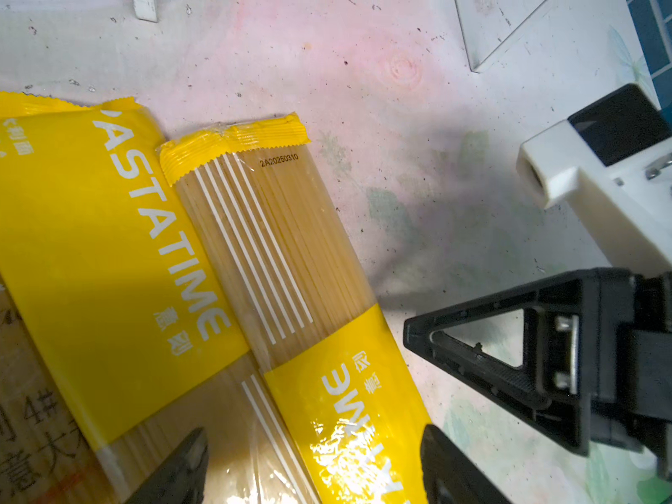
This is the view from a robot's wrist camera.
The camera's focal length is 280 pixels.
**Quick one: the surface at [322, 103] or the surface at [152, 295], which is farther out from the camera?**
surface at [322, 103]

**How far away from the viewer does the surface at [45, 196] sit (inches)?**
4.7

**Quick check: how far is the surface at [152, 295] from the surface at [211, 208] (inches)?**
2.0

